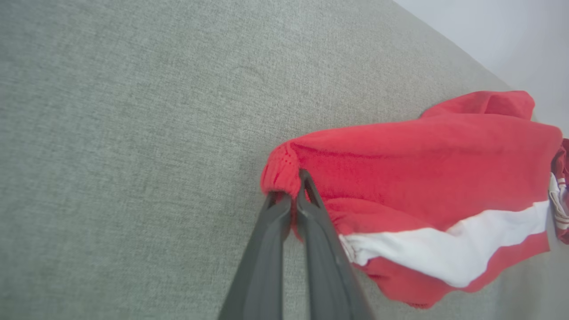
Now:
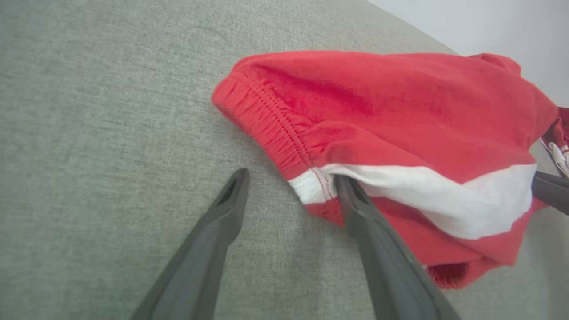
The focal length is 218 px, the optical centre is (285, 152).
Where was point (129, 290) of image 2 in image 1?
[188, 284]
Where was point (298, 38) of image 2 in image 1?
[325, 73]
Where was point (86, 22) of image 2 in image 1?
[149, 64]
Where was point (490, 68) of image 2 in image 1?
[493, 125]
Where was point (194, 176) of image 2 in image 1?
[233, 205]
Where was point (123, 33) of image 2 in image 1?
[180, 76]
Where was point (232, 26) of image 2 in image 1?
[269, 64]
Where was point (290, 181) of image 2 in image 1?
hidden
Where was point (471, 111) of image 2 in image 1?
[464, 166]
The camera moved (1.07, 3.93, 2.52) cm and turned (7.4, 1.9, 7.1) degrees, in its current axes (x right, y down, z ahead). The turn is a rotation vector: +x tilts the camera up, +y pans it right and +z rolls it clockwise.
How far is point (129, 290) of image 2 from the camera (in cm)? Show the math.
Match in image 1: (188, 284)
Lens distortion: too large to triangulate
Depth: about 7.3 cm
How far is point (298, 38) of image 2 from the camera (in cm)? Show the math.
Match in image 1: (325, 73)
Lens distortion: small
Corrected for the turn = (325, 73) rotated by (-7.4, -1.9, -7.1) degrees = (308, 100)
Disparity in y = 100 - 38 = 62 px
Pixels from centre = 100 - 152 = -52 px
Depth = (focal length * move down - pixels from centre * move ahead) / disparity = (218 * 3.93 - (-52) * 2.52) / 62 = (856.74 - (-131.04)) / 62 = 987.78 / 62 = 15.9 cm
